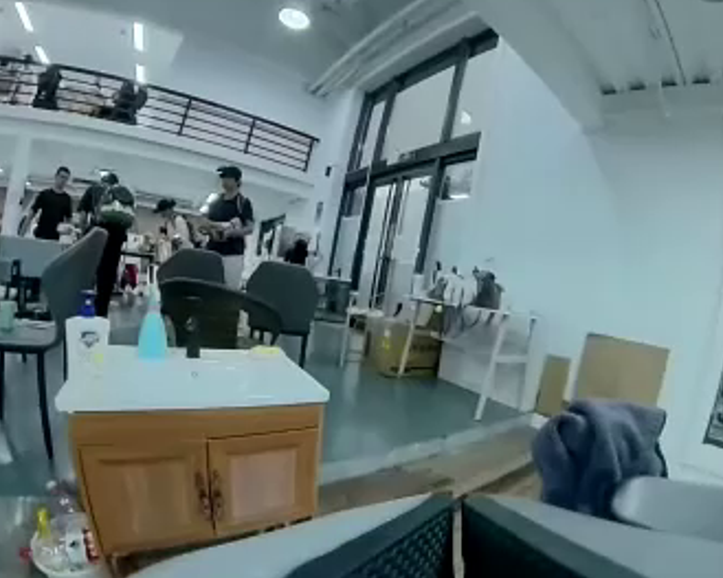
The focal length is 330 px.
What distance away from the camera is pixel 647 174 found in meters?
1.812

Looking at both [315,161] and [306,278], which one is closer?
[306,278]

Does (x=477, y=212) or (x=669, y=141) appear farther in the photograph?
(x=477, y=212)

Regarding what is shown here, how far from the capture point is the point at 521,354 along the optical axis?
2.134 meters

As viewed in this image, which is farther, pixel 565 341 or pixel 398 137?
pixel 398 137

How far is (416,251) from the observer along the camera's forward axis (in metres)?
4.323

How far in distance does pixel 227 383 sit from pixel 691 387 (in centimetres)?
244.9

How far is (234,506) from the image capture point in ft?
2.452

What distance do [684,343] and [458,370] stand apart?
6.127 feet

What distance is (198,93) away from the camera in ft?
17.882

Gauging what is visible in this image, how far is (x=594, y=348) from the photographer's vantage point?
6.379ft

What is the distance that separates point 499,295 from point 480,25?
13.426ft

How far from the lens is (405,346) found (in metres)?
2.903

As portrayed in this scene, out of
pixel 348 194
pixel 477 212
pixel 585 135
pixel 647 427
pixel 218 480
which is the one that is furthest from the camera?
pixel 348 194

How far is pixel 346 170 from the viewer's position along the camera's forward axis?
6115 mm

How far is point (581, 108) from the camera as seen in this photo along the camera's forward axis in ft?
6.731

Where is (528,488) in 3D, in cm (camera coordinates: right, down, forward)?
(84.5, 106.7, 141.1)

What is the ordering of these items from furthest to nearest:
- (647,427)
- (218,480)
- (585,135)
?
(585,135) > (218,480) > (647,427)

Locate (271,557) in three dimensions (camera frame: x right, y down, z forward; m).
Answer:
(-0.026, 0.063, 0.068)

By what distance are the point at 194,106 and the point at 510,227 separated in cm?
567.8

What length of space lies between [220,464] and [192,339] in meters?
0.387

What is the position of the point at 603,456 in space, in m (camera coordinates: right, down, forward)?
(0.108, 0.076, 0.113)

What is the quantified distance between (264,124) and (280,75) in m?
0.954
